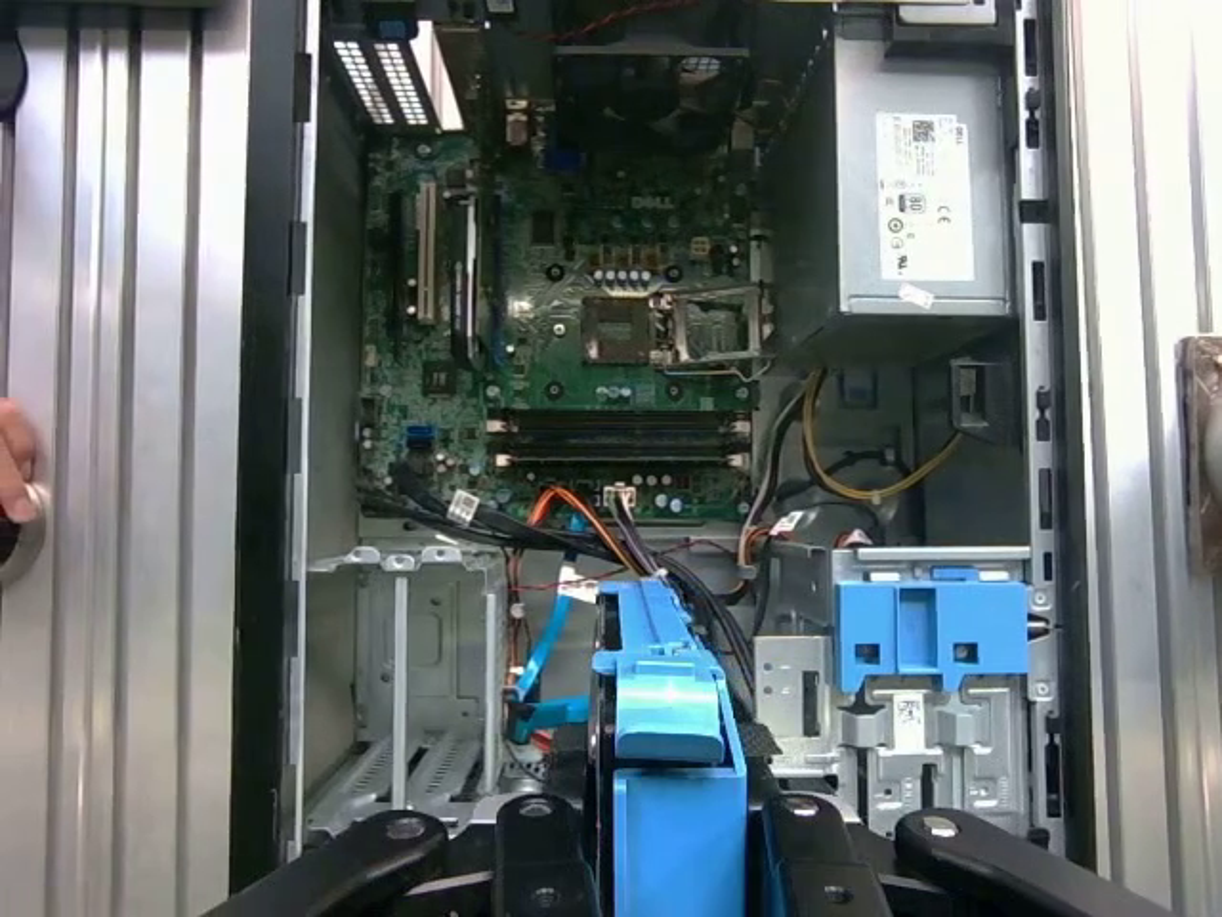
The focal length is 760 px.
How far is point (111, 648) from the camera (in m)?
0.48
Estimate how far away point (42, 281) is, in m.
0.49
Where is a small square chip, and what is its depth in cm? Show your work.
Location: (617, 329)
Edge pixels: (581, 331), (652, 331)
Apparent size = 652 - 581 = 71 px
Real size ≈ 4.4 cm
Depth = focal length × real size / apparent size = 760 × 4.4 / 71 = 47.1 cm
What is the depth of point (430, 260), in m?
0.46
